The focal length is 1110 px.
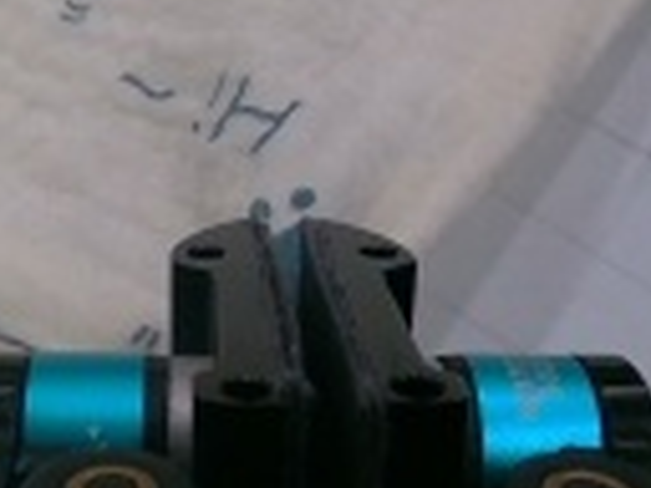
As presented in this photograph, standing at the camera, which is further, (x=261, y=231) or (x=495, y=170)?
(x=495, y=170)

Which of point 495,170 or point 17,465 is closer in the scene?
point 17,465

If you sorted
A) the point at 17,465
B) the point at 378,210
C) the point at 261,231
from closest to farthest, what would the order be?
the point at 17,465 → the point at 261,231 → the point at 378,210

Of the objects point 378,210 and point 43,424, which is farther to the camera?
point 378,210

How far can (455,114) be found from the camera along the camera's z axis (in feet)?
0.528

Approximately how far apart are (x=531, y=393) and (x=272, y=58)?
89 mm

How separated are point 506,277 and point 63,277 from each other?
5.7 centimetres

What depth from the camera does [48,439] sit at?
8.0cm

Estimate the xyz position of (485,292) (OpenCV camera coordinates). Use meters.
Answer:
(0.020, 0.006, 0.146)

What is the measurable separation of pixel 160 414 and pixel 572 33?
0.373 feet

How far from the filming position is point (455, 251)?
14.9 centimetres

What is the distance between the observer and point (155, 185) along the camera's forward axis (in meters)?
0.145

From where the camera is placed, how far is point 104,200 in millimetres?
142

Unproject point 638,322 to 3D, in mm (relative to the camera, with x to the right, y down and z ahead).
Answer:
(39, 10, 148)

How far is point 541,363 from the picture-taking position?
0.286 feet

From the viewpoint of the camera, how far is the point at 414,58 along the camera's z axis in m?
0.165

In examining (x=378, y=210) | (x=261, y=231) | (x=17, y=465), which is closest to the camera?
(x=17, y=465)

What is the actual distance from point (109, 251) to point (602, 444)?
69 millimetres

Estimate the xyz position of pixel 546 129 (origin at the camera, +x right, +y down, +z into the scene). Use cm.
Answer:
(3.1, -1.6, 16.3)

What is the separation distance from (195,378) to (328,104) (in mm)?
85

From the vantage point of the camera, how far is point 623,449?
0.083 m

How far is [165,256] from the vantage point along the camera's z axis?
5.14 inches

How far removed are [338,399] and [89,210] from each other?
0.223 ft
